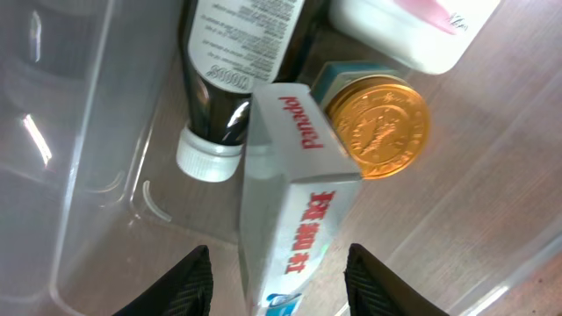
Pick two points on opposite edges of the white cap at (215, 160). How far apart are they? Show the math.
Physical span ≈ 2.9 cm
Edge pixels: (177, 149), (236, 167)
Span in the image = sqrt((236 - 177)^2 + (167 - 149)^2) = 62 px
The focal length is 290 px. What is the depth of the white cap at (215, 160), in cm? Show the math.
Distance from the camera = focal length * physical span / span in the image = 290 * 2.9 / 62 = 13.6 cm
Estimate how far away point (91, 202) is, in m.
0.179
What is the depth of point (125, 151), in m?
0.164
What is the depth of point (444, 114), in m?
0.162
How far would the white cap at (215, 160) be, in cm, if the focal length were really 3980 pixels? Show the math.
Distance from the camera = focal length * physical span / span in the image = 3980 * 2.9 / 62 = 186.2 cm
